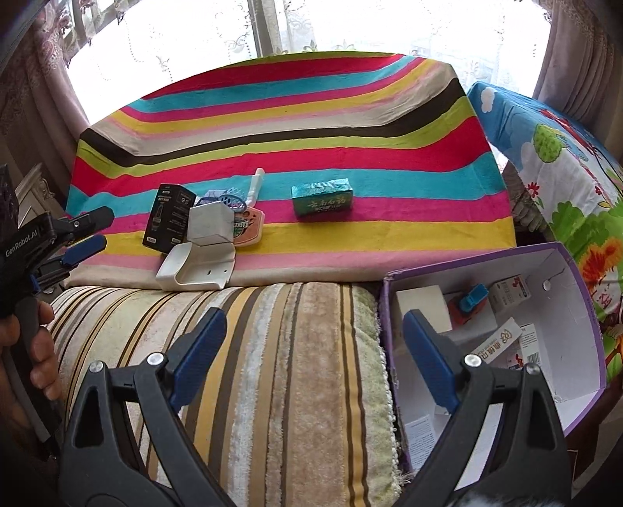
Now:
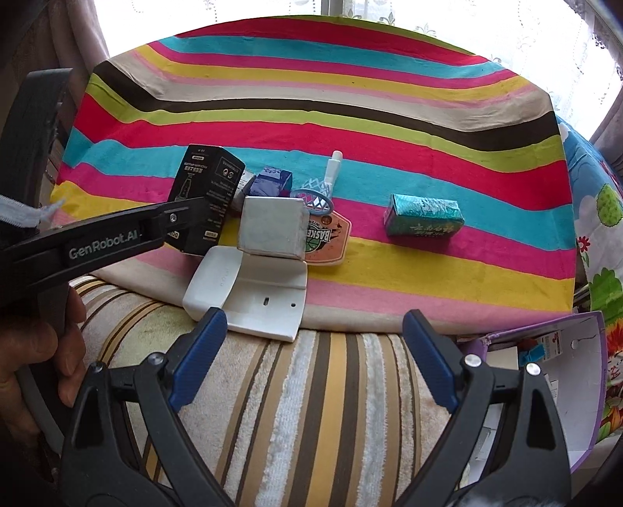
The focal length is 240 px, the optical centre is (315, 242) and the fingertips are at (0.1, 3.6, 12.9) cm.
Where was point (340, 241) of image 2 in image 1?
[255, 226]
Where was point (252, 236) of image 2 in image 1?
[194, 230]
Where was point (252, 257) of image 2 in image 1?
[200, 248]
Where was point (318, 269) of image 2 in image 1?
[244, 247]
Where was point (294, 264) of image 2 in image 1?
[226, 246]
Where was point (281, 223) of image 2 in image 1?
[210, 218]
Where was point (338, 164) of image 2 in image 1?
[259, 177]
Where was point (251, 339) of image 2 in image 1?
[193, 292]
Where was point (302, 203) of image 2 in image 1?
[221, 204]
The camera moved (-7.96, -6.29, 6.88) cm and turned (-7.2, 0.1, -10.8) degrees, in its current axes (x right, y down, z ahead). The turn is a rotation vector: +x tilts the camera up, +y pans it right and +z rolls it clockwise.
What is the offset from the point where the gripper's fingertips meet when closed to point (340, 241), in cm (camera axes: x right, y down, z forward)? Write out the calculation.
Match in image 1: (255, 226)
Lens distortion: small
Without the rotation = (255, 226) rotated by (7.2, -0.1, 10.8) degrees = (260, 184)
Shift in x = 260 - 340 = -80 px
Pixels from centre = 260 - 315 = -55 px
Depth = (focal length * move right - pixels from centre * move ahead) / shift = (240 * (-7.96) - (-55) * 6.88) / (-80) = (-1910.4 - (-378.4)) / (-80) = -1532 / (-80) = 19.1 cm
Right of the camera = (x - centre x) * depth / focal length = (340 - 315) * 19.1 / 240 = 2.0 cm
Down from the camera = (y - centre y) * depth / focal length = (241 - 242) * 19.1 / 240 = -0.1 cm
Offset = (right, down, depth) - fingertips = (2.0, -0.1, 19.1) - (0.1, 3.6, 12.9) = (1.9, -3.7, 6.2) cm
Between the fingers? no
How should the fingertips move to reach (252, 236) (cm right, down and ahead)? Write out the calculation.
Match in image 1: (194, 230)
Lens distortion: too large to triangulate
Depth: about 16.2 cm
Right of the camera = (x - centre x) * depth / focal length = (252 - 315) * 16.2 / 240 = -4.3 cm
Down from the camera = (y - centre y) * depth / focal length = (236 - 242) * 16.2 / 240 = -0.4 cm
Offset = (right, down, depth) - fingertips = (-4.3, -0.4, 16.2) - (0.1, 3.6, 12.9) = (-4.4, -4.0, 3.3) cm
Between the fingers? no
